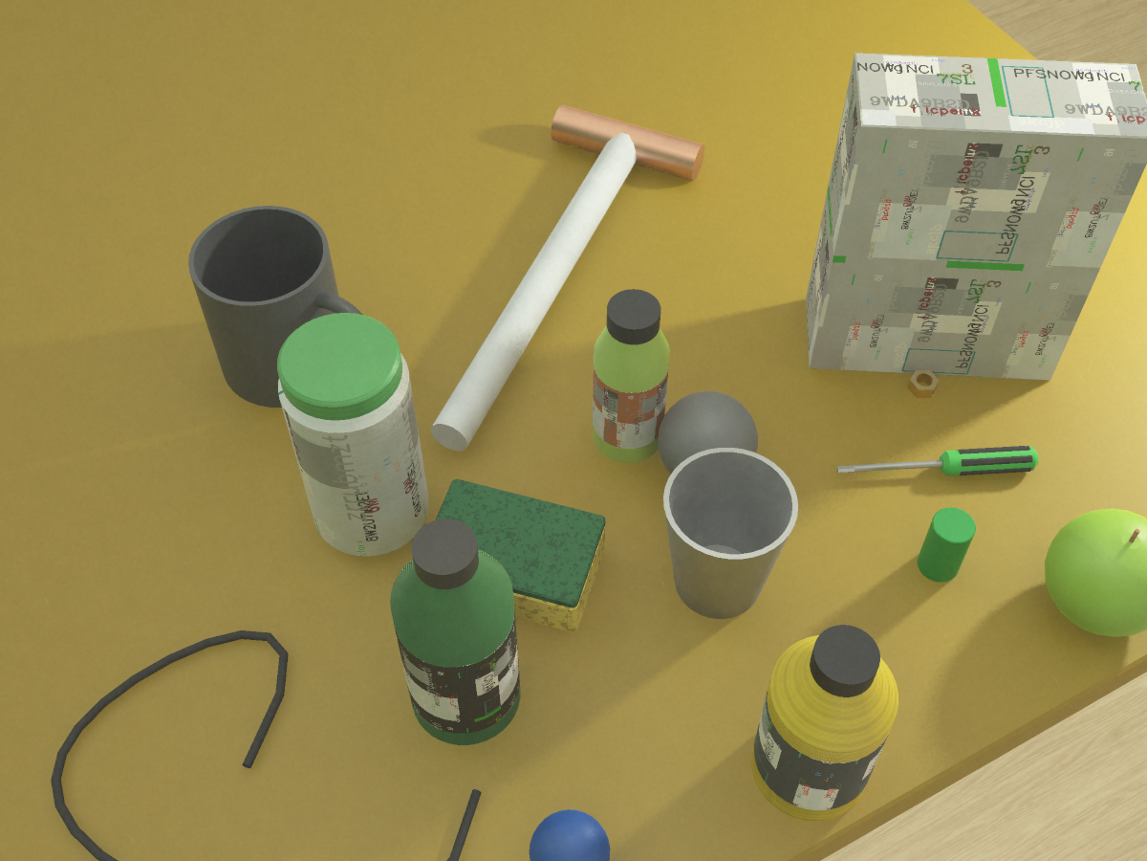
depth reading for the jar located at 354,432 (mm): 686
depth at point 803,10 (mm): 1098
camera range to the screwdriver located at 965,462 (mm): 808
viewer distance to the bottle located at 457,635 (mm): 628
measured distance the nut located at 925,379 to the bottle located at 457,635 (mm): 385
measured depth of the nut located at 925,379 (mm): 861
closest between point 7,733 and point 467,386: point 7,733
